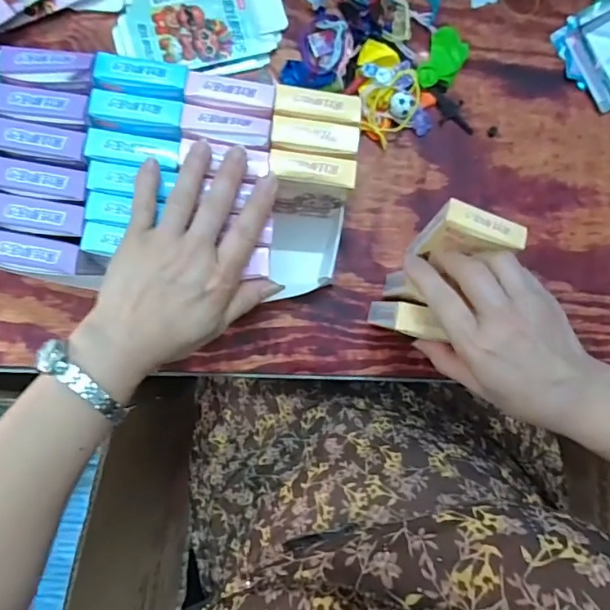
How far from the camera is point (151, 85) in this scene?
0.374m

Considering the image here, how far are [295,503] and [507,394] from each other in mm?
181

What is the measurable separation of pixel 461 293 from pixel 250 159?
0.180 metres

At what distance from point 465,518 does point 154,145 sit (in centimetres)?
31.7

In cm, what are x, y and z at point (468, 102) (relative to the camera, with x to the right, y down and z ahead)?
(16.0, -19.9, 49.8)

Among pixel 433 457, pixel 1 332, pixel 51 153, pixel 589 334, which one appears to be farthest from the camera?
pixel 589 334

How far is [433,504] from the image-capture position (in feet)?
1.194

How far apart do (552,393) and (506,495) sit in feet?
0.354

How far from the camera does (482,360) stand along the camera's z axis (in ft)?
1.105

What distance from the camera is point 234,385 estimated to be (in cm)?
51.5

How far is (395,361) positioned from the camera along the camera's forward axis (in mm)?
474

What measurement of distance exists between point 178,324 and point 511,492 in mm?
282

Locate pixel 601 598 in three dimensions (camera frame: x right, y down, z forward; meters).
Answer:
(0.119, 0.118, 0.203)

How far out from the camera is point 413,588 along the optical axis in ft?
0.710

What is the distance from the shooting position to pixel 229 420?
1.639 ft

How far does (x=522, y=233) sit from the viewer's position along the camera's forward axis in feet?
1.298

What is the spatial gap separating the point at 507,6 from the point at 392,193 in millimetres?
231

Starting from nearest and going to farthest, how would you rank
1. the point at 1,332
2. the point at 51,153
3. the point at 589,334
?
the point at 51,153
the point at 1,332
the point at 589,334

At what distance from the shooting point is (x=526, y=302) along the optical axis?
1.086ft

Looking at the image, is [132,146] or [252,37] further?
[252,37]

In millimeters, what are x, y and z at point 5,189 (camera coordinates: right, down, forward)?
(-212, -82, 358)

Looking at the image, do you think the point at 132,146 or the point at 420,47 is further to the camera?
the point at 420,47

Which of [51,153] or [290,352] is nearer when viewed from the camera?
[51,153]
